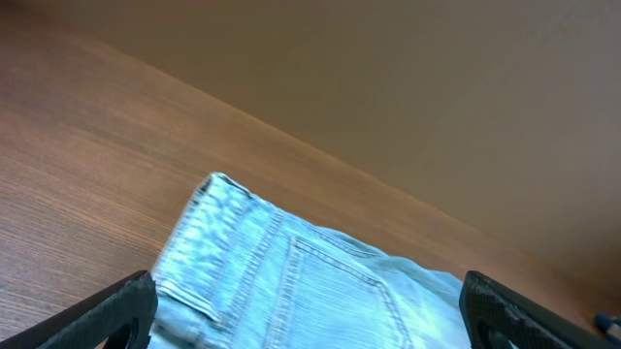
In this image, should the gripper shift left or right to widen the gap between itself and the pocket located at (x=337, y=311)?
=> left
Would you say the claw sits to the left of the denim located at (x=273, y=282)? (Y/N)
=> N
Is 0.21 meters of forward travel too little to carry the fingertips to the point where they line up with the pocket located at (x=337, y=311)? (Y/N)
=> N
